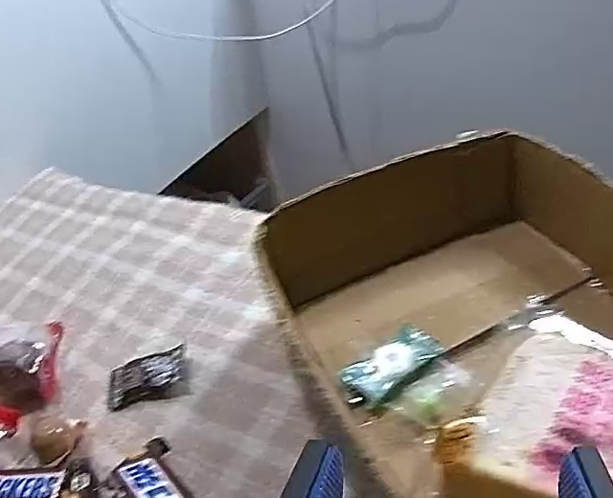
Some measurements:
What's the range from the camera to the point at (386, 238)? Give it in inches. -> 13.1 in
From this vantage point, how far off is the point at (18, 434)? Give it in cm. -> 29.9 cm
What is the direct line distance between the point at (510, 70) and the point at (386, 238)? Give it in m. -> 0.414 m
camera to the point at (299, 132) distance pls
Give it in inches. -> 34.9 in
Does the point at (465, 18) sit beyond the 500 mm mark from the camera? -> Yep
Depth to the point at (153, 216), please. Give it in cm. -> 44.5 cm
